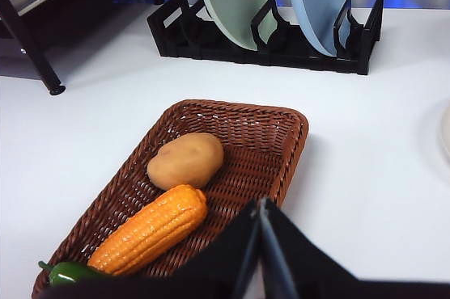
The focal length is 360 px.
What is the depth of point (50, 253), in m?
0.423
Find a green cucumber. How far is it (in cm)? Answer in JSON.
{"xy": [70, 272], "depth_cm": 32.5}
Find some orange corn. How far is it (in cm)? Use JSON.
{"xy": [150, 228], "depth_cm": 35.9}
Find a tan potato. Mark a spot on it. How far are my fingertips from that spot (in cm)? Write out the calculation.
Where the fingertips would meet: at (260, 208), depth ≈ 13.4 cm
Tan potato: at (187, 160), depth ≈ 40.1 cm
Forward = object depth - fingertip depth = 40.1 - 13.4 = 26.7 cm
Right of the fingertips ≈ -8.0 cm
Down from the fingertips ≈ -0.1 cm
Total distance = √(forward² + right² + down²) = √(26.7² + (-8.0)² + (-0.1)²) = 27.9 cm
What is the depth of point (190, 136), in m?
0.426
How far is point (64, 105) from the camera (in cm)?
64.8
